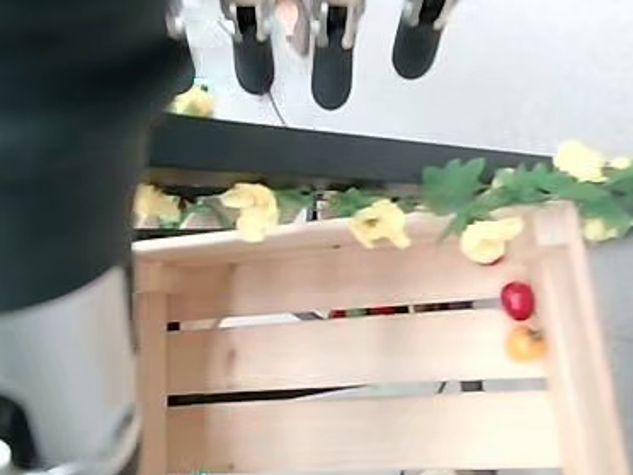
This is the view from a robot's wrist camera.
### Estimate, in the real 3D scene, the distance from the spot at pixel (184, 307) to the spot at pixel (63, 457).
Around 47.0 centimetres, point to point.

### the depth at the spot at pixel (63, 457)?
That's 6.9 centimetres.

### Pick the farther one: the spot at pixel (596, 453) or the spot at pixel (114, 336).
The spot at pixel (596, 453), I'd say.

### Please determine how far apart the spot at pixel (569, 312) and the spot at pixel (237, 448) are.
I get 29.0 centimetres.

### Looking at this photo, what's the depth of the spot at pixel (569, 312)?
The depth is 38.4 centimetres.

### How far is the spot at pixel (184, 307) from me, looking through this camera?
It's about 52.7 centimetres away.

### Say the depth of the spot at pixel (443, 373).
47.4 centimetres, roughly.

